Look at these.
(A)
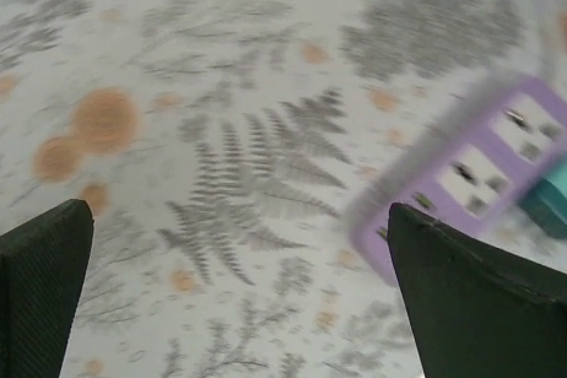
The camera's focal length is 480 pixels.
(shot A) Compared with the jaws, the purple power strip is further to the right in the image.
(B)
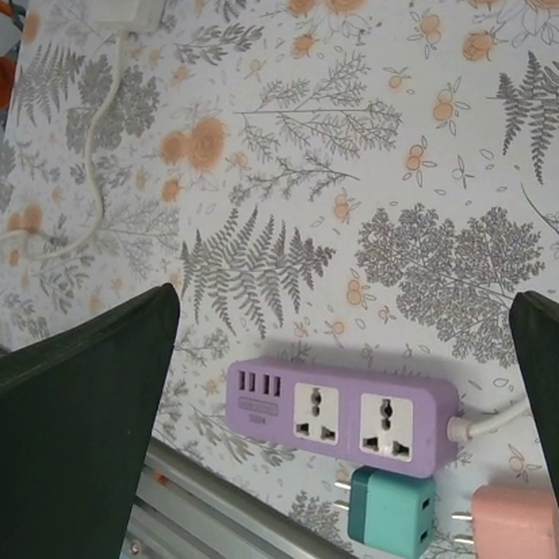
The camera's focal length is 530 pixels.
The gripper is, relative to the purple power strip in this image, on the left.
